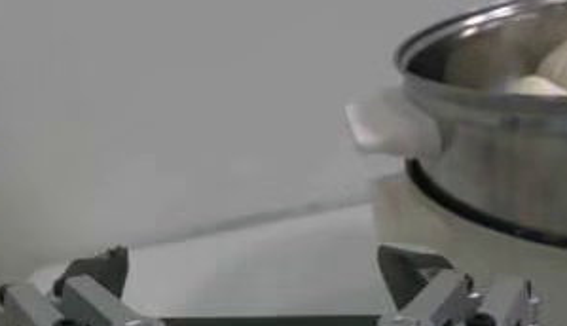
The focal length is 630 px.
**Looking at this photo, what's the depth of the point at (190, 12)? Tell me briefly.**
I'd say 641 millimetres.

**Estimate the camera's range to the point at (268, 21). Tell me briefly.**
It's about 651 millimetres away.

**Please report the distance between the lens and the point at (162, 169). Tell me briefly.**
That's 700 millimetres.

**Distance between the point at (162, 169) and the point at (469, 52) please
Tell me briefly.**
Straight line: 373 millimetres.

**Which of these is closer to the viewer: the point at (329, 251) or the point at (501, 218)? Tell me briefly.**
Closer: the point at (501, 218)

